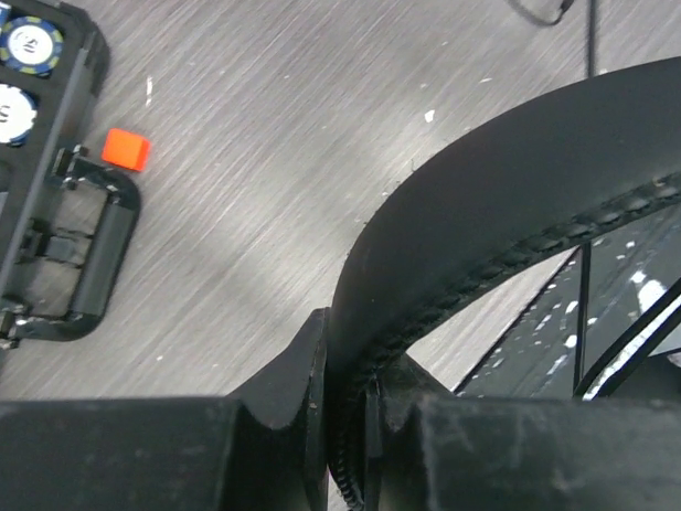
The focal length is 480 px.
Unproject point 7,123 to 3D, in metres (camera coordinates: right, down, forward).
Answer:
(-0.231, -0.092, 0.335)

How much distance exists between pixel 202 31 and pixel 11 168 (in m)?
0.182

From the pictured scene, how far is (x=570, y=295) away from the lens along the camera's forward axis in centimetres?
45.7

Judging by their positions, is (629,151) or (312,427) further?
(312,427)

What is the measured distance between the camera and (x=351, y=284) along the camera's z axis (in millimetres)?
93

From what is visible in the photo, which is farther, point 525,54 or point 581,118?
point 525,54

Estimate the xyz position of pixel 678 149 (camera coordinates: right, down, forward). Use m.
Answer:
(0.045, -0.014, 0.063)

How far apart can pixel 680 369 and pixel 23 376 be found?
44.1 cm

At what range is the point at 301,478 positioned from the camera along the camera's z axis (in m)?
0.072

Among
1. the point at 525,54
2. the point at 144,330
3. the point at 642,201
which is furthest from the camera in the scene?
the point at 525,54

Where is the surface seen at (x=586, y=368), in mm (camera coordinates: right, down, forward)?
(242, 110, 458)

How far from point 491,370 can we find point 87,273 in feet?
1.177

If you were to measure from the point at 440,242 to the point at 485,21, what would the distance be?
0.439 m

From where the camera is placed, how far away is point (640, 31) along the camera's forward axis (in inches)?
18.30

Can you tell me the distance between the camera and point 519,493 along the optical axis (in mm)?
30

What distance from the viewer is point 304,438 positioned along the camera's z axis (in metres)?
0.075

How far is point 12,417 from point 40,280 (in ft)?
1.356

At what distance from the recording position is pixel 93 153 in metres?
0.388

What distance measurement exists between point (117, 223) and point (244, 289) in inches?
4.42

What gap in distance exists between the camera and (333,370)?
0.093m

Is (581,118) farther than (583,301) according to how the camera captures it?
No

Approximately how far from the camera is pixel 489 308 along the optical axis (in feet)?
1.463

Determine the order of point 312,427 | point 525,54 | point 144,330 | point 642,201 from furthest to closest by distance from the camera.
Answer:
point 525,54 > point 144,330 > point 312,427 > point 642,201
